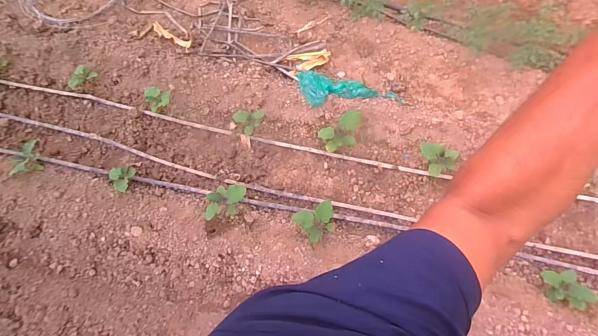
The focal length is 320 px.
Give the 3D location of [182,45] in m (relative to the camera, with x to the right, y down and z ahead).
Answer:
(-0.727, -0.763, 2.015)

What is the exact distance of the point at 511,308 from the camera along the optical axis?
135.8cm

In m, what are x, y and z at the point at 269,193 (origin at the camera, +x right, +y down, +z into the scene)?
(-0.159, 0.139, 1.730)

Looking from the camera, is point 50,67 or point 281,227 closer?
point 281,227

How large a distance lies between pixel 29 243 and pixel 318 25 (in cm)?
203.3

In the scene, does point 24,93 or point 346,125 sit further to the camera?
point 24,93

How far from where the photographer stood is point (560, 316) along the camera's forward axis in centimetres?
138.3

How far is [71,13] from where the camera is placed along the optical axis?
7.291ft

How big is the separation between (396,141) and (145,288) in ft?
4.895

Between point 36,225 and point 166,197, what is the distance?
0.680 m

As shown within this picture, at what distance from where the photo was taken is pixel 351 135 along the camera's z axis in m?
1.808

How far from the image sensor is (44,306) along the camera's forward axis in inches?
59.88

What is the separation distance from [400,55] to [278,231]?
1.348 m

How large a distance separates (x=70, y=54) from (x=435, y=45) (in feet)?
7.373

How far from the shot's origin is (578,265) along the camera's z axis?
1586mm

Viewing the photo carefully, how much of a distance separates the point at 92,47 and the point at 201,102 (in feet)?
2.860

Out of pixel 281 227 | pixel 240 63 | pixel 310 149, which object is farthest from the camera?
pixel 240 63

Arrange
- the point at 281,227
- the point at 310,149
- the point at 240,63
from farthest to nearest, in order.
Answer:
the point at 240,63
the point at 310,149
the point at 281,227

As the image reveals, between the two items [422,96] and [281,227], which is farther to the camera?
[422,96]

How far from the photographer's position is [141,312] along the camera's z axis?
144.7 cm

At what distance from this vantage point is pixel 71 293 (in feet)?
5.039

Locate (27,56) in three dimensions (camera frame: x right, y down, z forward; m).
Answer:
(-1.679, -0.692, 1.996)

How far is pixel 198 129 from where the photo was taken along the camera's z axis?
6.255ft
